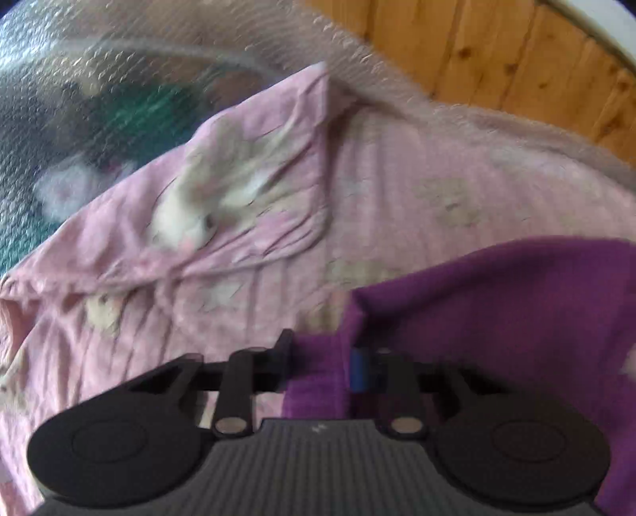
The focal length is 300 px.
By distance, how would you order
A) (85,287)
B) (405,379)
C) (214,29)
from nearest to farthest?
(405,379) → (85,287) → (214,29)

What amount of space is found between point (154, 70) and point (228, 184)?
0.521 feet

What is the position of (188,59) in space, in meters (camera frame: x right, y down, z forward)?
(-0.122, -0.194, 0.198)

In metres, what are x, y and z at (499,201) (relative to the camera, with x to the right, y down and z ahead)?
(0.168, -0.065, 0.236)

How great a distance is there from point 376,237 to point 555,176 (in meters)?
0.29

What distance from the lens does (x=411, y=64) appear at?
0.828 ft

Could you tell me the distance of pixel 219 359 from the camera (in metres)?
0.15

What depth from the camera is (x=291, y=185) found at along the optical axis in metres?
0.20

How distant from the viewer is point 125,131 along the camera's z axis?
0.693ft

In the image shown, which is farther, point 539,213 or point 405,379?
point 539,213

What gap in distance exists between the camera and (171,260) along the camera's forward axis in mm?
162

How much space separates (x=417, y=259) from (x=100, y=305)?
0.21 metres

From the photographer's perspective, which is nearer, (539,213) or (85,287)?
(85,287)

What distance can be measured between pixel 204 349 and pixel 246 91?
0.709ft

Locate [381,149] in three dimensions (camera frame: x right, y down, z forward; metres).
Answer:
(0.056, -0.112, 0.253)

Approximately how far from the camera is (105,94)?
19.1cm

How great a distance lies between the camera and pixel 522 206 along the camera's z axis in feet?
0.77

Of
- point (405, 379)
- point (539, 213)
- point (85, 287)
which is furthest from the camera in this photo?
point (539, 213)

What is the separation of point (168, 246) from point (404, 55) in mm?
295

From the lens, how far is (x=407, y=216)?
213 millimetres

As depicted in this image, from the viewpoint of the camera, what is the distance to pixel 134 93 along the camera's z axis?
20.2 cm

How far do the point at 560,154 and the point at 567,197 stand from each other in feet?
0.30
